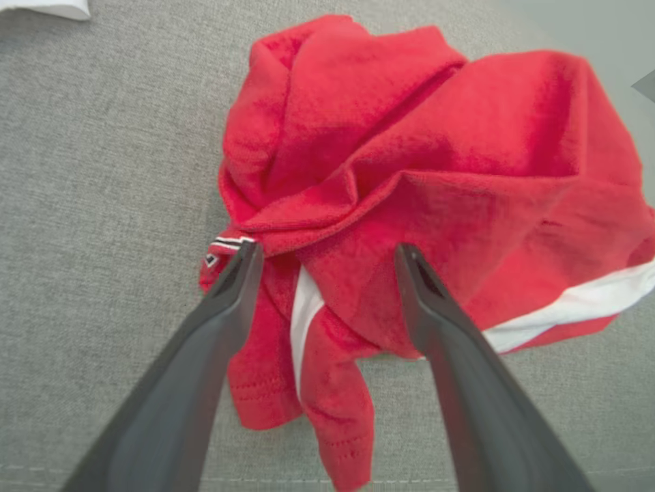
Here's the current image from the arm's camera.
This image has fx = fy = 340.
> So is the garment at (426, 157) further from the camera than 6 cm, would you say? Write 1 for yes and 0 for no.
1
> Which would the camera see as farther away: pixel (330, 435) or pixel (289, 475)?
Probably pixel (289, 475).
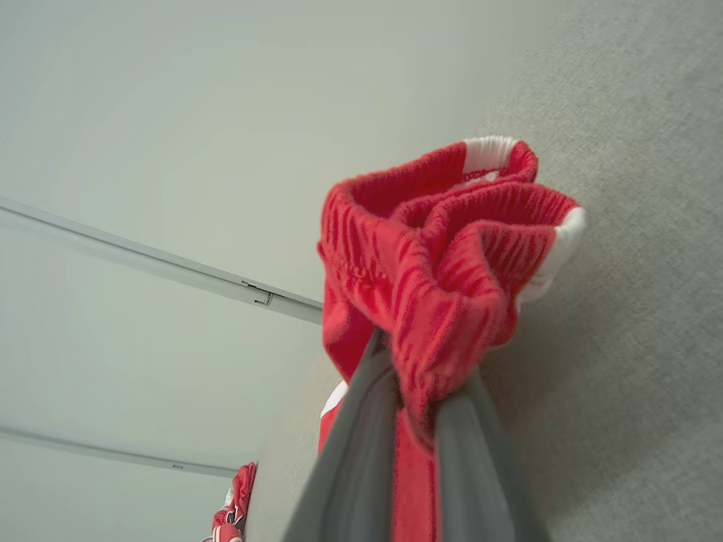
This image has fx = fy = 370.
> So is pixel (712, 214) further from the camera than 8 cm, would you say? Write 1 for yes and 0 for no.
1
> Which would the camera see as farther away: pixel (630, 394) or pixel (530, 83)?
Probably pixel (530, 83).
